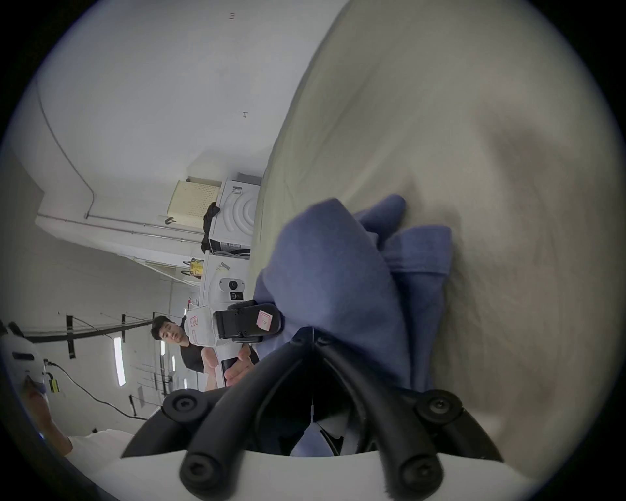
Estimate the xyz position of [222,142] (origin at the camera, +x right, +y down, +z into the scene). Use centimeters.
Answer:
(-68.7, -81.4, 113.5)

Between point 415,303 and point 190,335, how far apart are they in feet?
0.98

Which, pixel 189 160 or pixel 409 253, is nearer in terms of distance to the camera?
pixel 409 253

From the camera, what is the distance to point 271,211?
23.21 inches

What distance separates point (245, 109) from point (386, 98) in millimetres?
1186

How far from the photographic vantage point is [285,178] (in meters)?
0.45

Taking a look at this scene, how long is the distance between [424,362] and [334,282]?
6.3 centimetres

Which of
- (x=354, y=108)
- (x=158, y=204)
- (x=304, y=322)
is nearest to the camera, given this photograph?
(x=304, y=322)

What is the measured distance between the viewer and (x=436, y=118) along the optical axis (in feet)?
0.24

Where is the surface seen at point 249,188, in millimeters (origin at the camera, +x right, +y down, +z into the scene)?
(-533, -527, 1443)

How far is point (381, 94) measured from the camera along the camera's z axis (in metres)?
0.12

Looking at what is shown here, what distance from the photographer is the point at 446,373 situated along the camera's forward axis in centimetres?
6.1

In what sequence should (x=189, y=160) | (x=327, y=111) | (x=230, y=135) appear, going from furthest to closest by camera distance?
1. (x=189, y=160)
2. (x=230, y=135)
3. (x=327, y=111)

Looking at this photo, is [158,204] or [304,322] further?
[158,204]

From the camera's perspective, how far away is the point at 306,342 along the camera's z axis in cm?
8.7

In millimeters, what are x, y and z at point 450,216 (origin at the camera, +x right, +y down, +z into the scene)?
(64, -16, 71)

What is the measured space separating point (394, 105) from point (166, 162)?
6.347ft

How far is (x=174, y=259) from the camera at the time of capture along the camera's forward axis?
1.93 m

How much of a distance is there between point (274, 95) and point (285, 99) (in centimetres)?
7.4

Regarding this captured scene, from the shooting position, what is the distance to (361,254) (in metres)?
0.08

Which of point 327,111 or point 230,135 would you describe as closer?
point 327,111

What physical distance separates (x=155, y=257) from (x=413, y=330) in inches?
108.79

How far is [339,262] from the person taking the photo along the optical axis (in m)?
0.08
